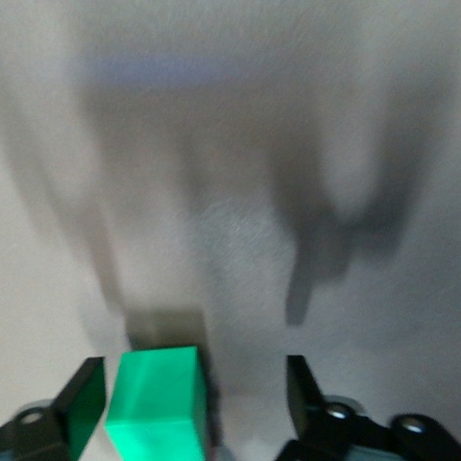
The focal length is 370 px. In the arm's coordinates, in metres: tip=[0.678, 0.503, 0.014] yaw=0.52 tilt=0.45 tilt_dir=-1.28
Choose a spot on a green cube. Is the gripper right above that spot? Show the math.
Green cube: pixel (156, 403)
Going straight down, the gripper lands at: (195, 367)
Offset right in the image ≈ -0.014 m
Offset up in the image ≈ 0.000 m
Image right, in the arm's axes = (cos(yaw), sin(yaw)) = (cos(0.52), sin(0.52)) = (0.868, 0.497)
Image up, in the arm's axes = (-sin(yaw), cos(yaw)) = (-0.497, 0.868)
Move = offset right × image right + offset up × image up = -0.014 × (0.868, 0.497) + 0.000 × (-0.497, 0.868) = (-0.012, -0.007) m
New position = tip + move = (0.678, 0.503) + (-0.012, -0.007) = (0.666, 0.496) m
Distance to move = √((-0.012)² + (-0.007)²) = 0.014 m
Lined up (within 0.02 m)? 0.014 < 0.02, so yes
